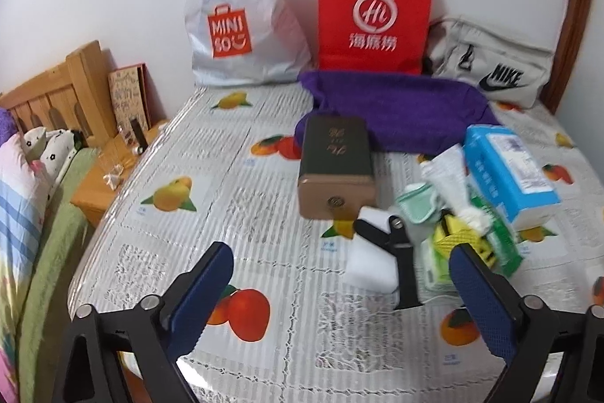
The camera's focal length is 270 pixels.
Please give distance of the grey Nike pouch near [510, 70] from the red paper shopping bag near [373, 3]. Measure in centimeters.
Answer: 34.4 cm
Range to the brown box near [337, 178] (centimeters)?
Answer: 26.7 cm
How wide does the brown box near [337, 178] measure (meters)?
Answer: 0.075 m
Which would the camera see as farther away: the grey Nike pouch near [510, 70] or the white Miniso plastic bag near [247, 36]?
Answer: the grey Nike pouch
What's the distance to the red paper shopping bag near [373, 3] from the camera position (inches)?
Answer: 17.8 in
